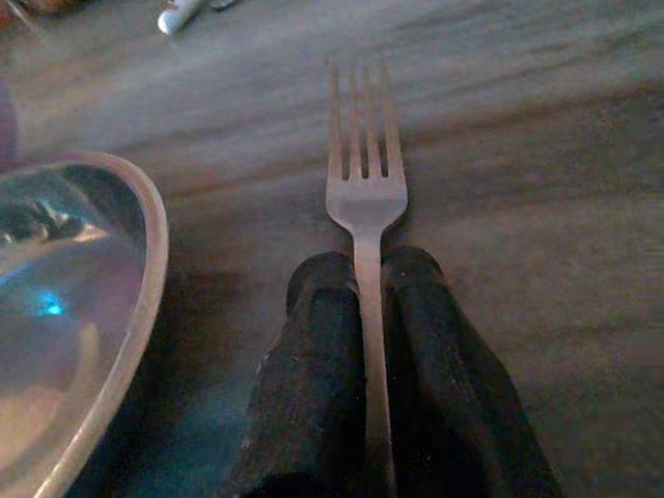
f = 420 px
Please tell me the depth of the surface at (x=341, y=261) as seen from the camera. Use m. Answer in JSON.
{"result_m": 0.102}

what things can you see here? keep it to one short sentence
a fork, two black gripper fingers, part of a shiny metal bowl, and a wood-patterned surface.

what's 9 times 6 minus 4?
it's 50

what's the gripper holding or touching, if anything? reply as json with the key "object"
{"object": "fork"}

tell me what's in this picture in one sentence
a close-up of a black gripper with its two fingers around the handle of a metal fork, over a wood-grain surface with a shiny bowl off to the left.

